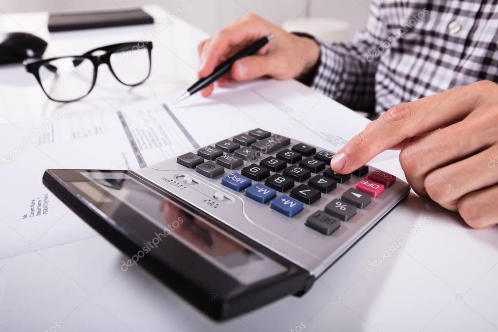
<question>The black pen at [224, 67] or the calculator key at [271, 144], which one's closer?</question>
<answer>Comparing the calculator key at [271, 144] and the black pen at [224, 67], the smaller distance from the camera belongs to the calculator key.</answer>
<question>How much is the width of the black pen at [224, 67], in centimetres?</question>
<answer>For the black pen at [224, 67], the width is 1.0 cm.</answer>
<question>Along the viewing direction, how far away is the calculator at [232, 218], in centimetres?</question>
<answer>In this image, the depth of the calculator at [232, 218] is roughly 29.5 cm.</answer>
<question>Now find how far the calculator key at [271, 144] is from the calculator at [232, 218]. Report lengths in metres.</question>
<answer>The segment joining the calculator at [232, 218] and the calculator key at [271, 144] has a length of 0.079 m.</answer>
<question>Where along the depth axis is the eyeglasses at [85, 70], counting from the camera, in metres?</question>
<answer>In this image, the depth of the eyeglasses at [85, 70] is roughly 0.575 m.</answer>
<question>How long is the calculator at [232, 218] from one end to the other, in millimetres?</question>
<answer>The physical length of the calculator at [232, 218] comes to roughly 189 mm.</answer>
